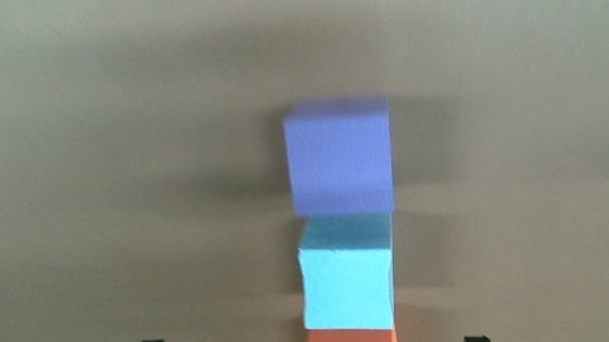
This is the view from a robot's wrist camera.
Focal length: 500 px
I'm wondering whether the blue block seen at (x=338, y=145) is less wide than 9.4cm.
Yes.
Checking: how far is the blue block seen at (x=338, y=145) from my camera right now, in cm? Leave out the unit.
28.3
